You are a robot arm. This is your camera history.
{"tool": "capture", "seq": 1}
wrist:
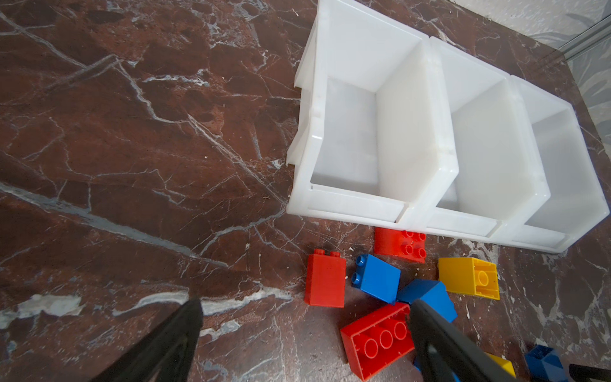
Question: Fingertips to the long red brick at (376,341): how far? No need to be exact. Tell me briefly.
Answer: Around 13 cm to the long red brick at (376,341).

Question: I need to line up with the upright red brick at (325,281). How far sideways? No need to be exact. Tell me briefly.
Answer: Just about 2 cm right.

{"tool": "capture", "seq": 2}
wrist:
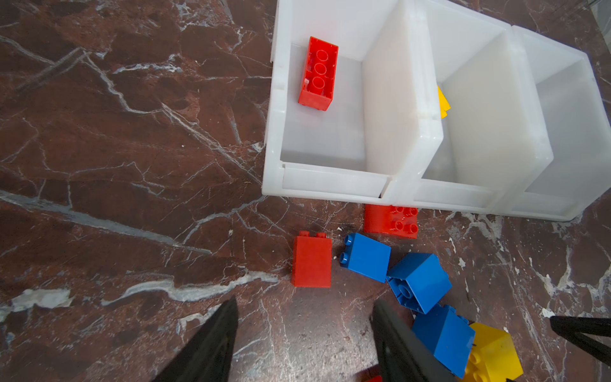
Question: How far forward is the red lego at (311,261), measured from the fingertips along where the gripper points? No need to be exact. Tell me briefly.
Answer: The red lego at (311,261): 8 cm.

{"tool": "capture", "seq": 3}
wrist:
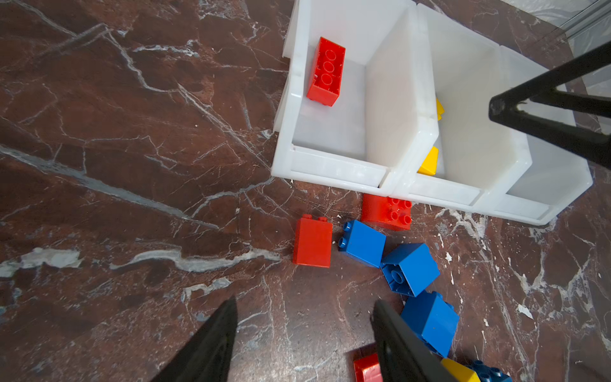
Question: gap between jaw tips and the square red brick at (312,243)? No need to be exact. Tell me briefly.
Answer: About 10 cm.

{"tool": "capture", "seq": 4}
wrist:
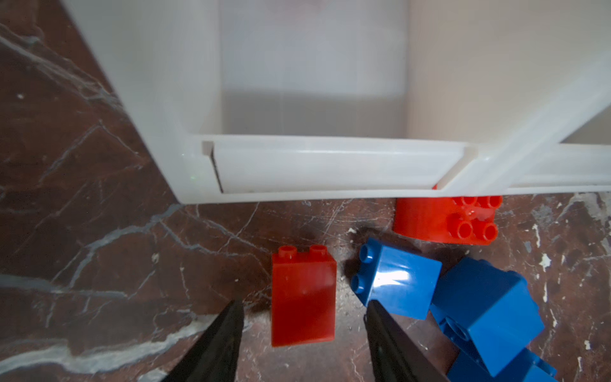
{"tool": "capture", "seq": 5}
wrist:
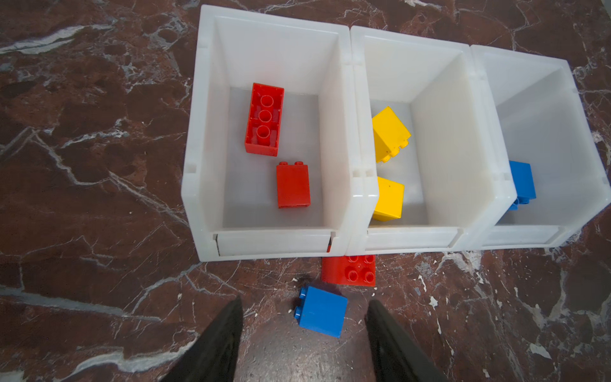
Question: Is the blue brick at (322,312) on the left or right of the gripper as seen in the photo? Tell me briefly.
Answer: I'd say right.

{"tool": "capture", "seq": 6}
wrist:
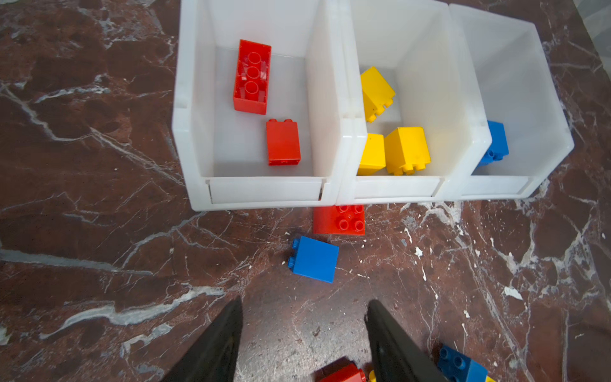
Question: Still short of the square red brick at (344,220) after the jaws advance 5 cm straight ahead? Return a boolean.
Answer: true

